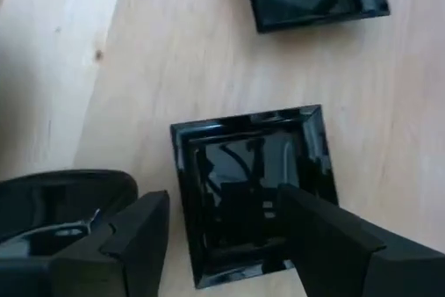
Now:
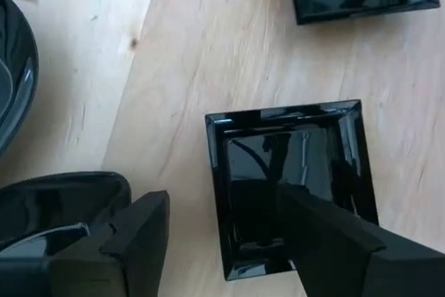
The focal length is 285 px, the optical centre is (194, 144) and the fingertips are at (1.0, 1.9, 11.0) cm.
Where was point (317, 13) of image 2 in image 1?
[279, 22]
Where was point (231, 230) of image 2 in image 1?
[200, 236]
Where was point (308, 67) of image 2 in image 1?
[271, 73]
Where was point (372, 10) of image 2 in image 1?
[329, 19]
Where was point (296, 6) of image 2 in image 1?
[256, 16]
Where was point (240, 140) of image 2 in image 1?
[206, 147]
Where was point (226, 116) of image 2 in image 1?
[191, 125]
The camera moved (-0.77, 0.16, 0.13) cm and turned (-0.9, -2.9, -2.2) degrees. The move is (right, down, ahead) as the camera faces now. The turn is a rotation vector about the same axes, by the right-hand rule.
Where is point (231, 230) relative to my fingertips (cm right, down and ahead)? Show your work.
In image 1: (200, 236)
Lens distortion: small
Corrected for the turn = (200, 236) rotated by (0.9, 2.9, 2.2) degrees = (211, 232)
Parallax in x = 211 - 231 = -20 px
Pixels from centre = 211 - 194 = 17 px
Depth = (focal length × move right - pixels from centre × move ahead) / parallax = (285 × (-0.77) - 17 × 0.13) / (-20) = (-219.45 - 2.21) / (-20) = -221.66 / (-20) = 11.1 cm
Right of the camera = (x - centre x) × depth / focal length = (231 - 194) × 11.1 / 285 = 1.4 cm
Down from the camera = (y - centre y) × depth / focal length = (230 - 144) × 11.1 / 285 = 3.3 cm
Offset = (right, down, depth) - fingertips = (1.4, 3.3, 11.1) - (1.0, 1.9, 11.0) = (0.4, 1.4, 0.1) cm
If I closed now, would that point be between the fingertips? maybe
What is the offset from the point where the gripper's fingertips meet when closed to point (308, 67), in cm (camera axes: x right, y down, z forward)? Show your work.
In image 1: (271, 73)
Lens distortion: small
Corrected for the turn = (271, 73) rotated by (0.9, 2.9, 2.2) degrees = (290, 70)
Parallax in x = 290 - 308 = -18 px
Pixels from centre = 290 - 194 = 96 px
Depth = (focal length × move right - pixels from centre × move ahead) / parallax = (285 × (-0.77) - 96 × 0.13) / (-18) = (-219.45 - 12.48) / (-18) = -231.93 / (-18) = 12.9 cm
Right of the camera = (x - centre x) × depth / focal length = (308 - 194) × 12.9 / 285 = 5.2 cm
Down from the camera = (y - centre y) × depth / focal length = (67 - 144) × 12.9 / 285 = -3.5 cm
Offset = (right, down, depth) - fingertips = (5.2, -3.5, 12.9) - (1.0, 1.9, 11.0) = (4.2, -5.4, 1.9) cm
If I closed now, would that point be between the fingertips? no
